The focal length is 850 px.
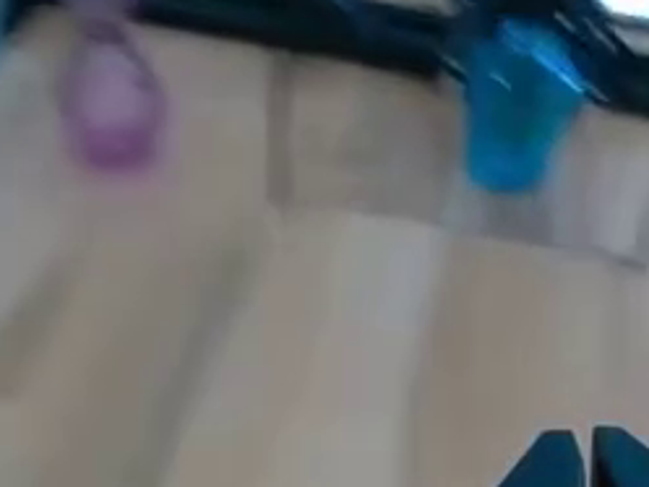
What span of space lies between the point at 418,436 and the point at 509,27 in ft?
0.975

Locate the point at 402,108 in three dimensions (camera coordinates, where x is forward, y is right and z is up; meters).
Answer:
(0.636, 0.060, 0.098)

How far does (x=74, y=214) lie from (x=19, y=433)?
0.501 feet

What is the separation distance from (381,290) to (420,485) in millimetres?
113

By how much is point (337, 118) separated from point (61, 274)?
0.224 metres

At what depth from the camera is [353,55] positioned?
676mm

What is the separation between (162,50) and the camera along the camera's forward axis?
0.671m

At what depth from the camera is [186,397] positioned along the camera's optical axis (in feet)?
1.409

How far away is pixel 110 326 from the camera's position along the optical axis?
0.462 m

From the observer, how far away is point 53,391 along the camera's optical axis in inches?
16.90

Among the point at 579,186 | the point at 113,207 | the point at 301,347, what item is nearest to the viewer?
the point at 301,347

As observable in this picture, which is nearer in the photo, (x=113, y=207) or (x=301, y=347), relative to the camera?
(x=301, y=347)

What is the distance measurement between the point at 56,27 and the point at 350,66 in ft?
0.694

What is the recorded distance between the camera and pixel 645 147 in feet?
2.031

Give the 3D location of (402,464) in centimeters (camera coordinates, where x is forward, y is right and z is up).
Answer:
(35.0, 3.3, -9.2)

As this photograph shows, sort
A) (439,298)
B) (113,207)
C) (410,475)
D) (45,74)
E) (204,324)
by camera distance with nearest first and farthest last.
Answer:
(410,475), (439,298), (204,324), (113,207), (45,74)

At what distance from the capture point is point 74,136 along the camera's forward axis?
1.769 ft

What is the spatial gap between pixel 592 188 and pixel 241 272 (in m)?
0.251

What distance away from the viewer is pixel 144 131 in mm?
543

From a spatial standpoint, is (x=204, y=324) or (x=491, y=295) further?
(x=204, y=324)

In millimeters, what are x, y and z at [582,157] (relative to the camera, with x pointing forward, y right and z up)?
(605, 188, 63)

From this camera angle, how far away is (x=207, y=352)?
17.73 inches

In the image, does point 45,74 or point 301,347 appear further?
point 45,74
